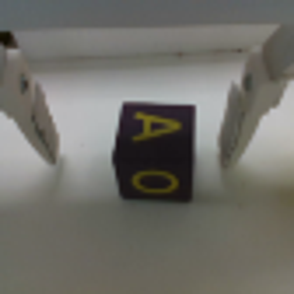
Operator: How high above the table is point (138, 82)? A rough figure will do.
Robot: It's 0 centimeters up.
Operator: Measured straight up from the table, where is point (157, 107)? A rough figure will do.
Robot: It's 4 centimeters up.
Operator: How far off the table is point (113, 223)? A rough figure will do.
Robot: Its height is 0 centimeters.
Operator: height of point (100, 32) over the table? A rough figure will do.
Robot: It's 2 centimeters up.
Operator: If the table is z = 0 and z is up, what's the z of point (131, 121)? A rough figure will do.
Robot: It's 4 centimeters up.
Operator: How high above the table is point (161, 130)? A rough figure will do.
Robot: Its height is 4 centimeters.
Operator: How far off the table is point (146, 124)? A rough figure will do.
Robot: It's 4 centimeters up.
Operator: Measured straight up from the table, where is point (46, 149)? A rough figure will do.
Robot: It's 2 centimeters up.
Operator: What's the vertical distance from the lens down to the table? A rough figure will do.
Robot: The camera is at 17 centimeters.
